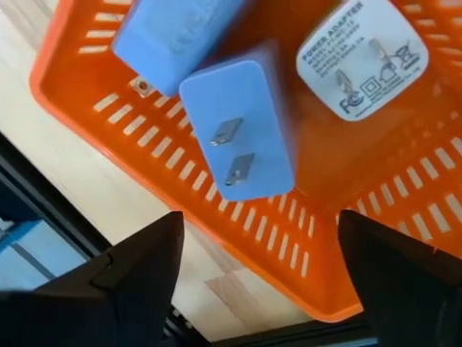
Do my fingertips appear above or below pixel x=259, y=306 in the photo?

Above

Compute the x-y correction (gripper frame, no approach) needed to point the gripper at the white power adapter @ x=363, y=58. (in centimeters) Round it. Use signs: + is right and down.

[4, -5]

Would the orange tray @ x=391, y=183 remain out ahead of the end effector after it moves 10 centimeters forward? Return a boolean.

False

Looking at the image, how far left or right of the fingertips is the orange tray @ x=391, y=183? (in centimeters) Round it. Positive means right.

6

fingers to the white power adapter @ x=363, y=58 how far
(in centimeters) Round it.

7

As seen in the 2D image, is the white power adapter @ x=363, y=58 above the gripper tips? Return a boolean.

True

